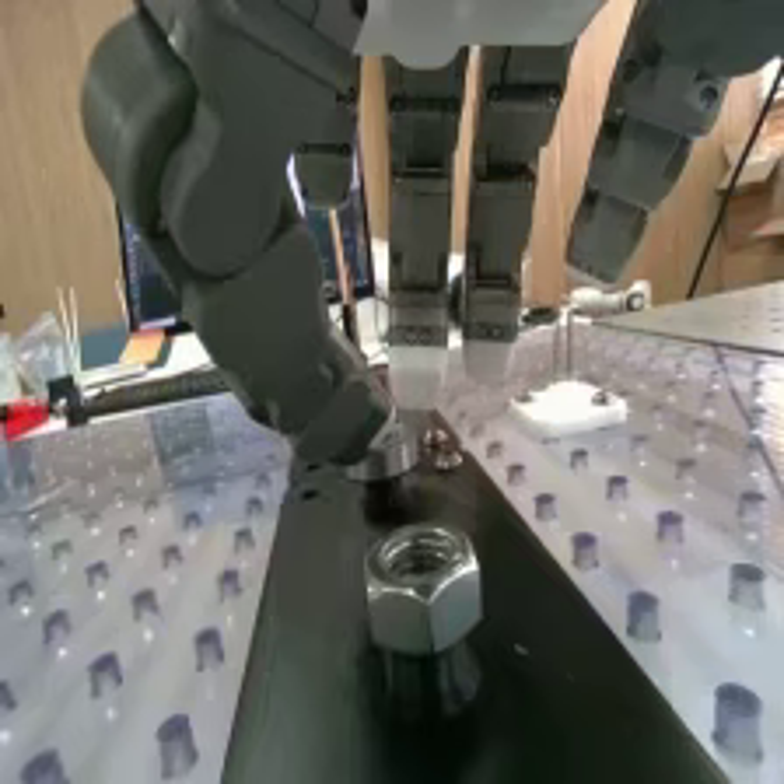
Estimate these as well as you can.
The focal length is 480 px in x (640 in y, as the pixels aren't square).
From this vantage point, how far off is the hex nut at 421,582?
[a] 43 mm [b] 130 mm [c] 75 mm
[c] 75 mm

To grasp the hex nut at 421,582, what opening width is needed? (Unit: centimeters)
1.8 cm.

